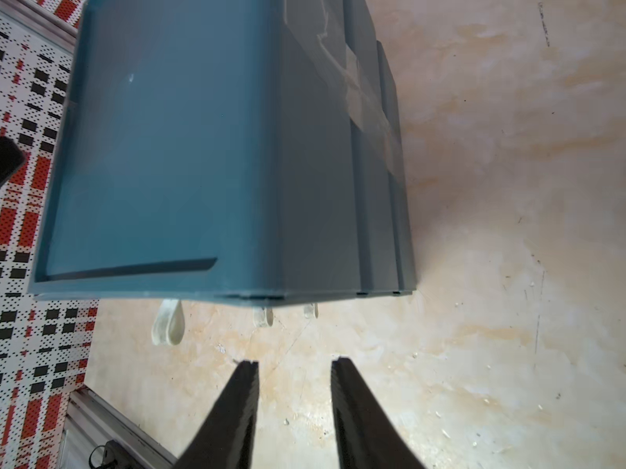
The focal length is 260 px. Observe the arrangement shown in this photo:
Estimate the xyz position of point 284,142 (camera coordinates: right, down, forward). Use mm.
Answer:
(-9, -26, 78)

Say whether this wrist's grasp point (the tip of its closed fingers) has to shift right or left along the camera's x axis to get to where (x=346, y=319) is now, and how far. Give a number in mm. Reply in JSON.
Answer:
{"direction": "right", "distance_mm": 42}

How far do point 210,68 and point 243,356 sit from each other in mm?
328

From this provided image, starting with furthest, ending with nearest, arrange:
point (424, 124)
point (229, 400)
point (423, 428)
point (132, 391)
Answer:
1. point (132, 391)
2. point (424, 124)
3. point (423, 428)
4. point (229, 400)

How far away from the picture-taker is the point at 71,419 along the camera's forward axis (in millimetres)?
543

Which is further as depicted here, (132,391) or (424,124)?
(132,391)

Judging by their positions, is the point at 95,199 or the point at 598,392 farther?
the point at 598,392

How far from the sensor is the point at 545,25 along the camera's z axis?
24.3 cm

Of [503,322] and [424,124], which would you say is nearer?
[503,322]

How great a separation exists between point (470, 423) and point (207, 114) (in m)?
0.276

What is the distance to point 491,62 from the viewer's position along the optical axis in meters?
0.259

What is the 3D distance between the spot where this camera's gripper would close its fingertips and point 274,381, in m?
0.249

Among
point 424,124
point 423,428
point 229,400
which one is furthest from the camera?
point 424,124

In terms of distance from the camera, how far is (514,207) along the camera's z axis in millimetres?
233

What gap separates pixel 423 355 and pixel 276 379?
168 mm

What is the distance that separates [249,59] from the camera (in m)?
0.081

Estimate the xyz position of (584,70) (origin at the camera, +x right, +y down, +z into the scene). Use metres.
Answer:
(0.213, -0.121, 0.226)

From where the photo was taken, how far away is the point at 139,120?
0.115 metres

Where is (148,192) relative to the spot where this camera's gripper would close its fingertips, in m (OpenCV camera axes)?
(-0.057, -0.065, 0.003)

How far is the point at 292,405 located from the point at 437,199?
0.842ft

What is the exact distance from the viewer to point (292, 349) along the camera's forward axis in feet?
1.013

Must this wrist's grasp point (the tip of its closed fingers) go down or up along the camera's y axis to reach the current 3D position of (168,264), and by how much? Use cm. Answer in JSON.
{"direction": "up", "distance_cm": 4.0}

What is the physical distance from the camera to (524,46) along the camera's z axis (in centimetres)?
24.9

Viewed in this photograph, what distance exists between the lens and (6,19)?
47.8 cm

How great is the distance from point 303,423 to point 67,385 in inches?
24.93

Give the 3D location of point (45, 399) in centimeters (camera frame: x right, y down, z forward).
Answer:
(-58.6, 33.8, 52.8)

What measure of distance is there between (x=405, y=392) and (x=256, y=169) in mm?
250
